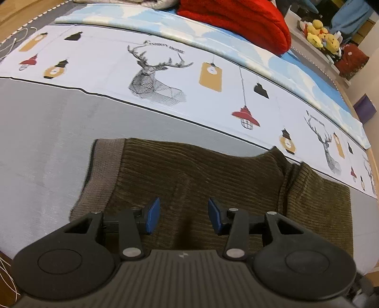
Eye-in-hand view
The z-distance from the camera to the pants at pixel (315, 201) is 298 millimetres.
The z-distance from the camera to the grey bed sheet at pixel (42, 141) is 230 millimetres.
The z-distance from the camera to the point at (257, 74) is 534 millimetres.
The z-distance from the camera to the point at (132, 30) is 452 millimetres.
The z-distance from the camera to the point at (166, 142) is 252 millimetres.
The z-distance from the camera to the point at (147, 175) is 216 millimetres.
